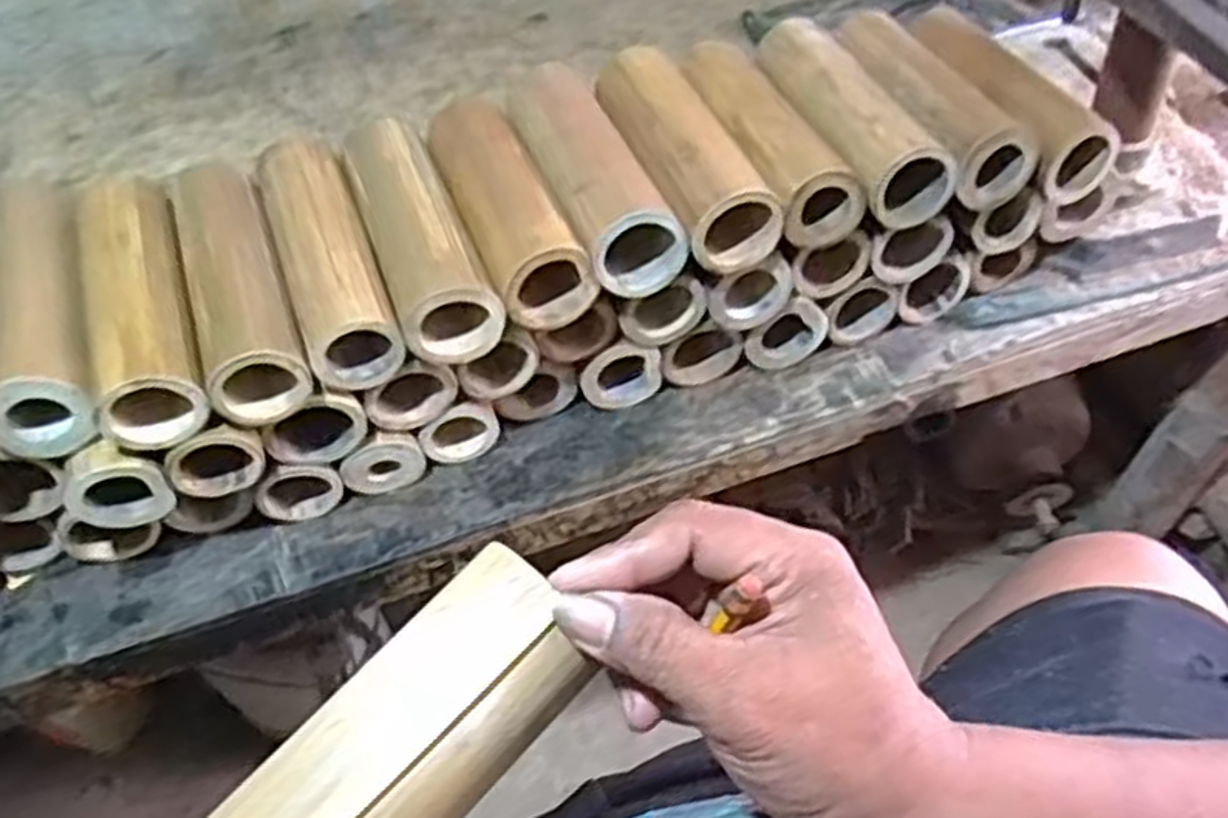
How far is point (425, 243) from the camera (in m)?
0.583
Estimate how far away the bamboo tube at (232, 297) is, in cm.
58.1
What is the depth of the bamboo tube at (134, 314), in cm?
56.7
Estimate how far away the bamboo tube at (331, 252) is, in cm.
59.8
